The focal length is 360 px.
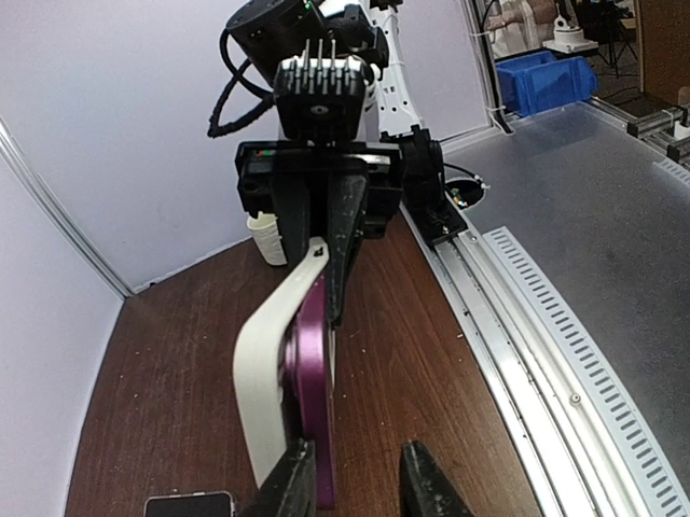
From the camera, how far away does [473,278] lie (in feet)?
1.529

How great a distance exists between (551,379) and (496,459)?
0.101 meters

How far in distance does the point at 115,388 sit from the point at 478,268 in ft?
2.201

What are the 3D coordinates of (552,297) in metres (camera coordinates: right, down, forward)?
(0.238, 0.033, 0.393)

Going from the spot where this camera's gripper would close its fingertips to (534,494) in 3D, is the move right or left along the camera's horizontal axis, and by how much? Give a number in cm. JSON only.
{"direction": "right", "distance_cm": 16.0}

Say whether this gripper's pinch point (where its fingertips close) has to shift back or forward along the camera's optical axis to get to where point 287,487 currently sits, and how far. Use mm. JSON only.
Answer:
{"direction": "back", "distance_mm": 26}

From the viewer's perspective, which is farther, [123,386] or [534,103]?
[534,103]

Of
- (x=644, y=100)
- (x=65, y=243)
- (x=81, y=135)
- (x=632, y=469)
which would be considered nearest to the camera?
(x=632, y=469)

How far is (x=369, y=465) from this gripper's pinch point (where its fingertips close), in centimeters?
28.5

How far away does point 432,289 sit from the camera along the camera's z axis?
0.477 meters

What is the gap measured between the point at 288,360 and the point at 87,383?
30.90 inches

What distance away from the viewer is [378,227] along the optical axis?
23.9 cm

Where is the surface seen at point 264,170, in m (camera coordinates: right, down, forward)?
(-0.049, -0.054, 0.188)

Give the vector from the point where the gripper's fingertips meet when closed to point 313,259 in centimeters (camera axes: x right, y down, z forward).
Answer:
(-2.0, -5.8, 6.9)

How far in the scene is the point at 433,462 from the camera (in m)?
0.077

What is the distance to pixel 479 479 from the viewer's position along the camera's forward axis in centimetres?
28.6

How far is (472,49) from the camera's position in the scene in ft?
2.054

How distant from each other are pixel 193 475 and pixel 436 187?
1.786 ft

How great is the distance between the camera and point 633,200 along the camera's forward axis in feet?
1.436

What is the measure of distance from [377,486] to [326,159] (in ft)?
0.996

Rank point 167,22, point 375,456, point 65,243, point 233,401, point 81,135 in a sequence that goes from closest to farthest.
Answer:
point 375,456, point 233,401, point 167,22, point 81,135, point 65,243

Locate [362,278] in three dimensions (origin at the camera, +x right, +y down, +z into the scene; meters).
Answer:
(0.012, 0.012, 0.541)

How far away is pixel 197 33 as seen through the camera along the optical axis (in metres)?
0.532

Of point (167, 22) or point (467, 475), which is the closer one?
point (467, 475)

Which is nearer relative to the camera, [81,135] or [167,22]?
[167,22]

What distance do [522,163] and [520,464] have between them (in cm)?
52.1

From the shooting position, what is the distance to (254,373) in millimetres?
88
